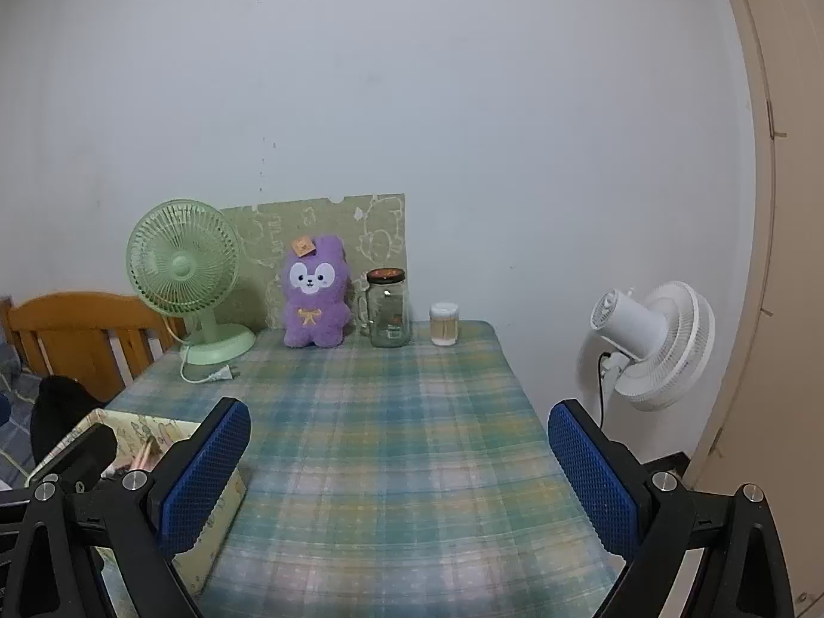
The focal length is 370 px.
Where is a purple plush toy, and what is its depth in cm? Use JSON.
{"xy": [316, 279], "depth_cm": 69.5}
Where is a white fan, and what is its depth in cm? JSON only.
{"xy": [661, 338], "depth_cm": 60.2}
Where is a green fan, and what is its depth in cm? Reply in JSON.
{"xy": [184, 252], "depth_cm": 54.8}
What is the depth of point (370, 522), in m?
0.318
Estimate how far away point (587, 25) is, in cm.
59.3
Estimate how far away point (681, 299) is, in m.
0.593
